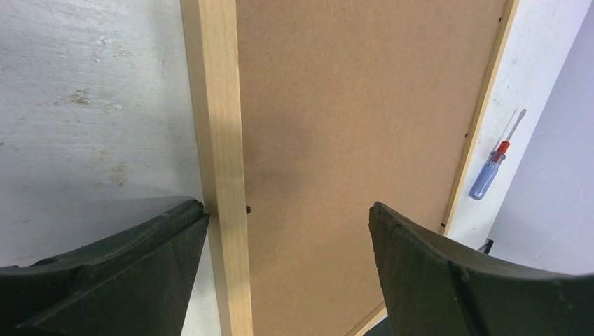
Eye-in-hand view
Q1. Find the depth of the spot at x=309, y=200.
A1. About 20.1 centimeters.

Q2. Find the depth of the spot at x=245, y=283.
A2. About 17.4 centimeters.

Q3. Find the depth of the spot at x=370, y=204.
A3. About 26.3 centimeters.

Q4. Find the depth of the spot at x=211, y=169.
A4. About 13.6 centimeters.

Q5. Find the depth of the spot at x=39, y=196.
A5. About 10.6 centimeters.

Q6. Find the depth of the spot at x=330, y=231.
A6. About 23.3 centimeters.

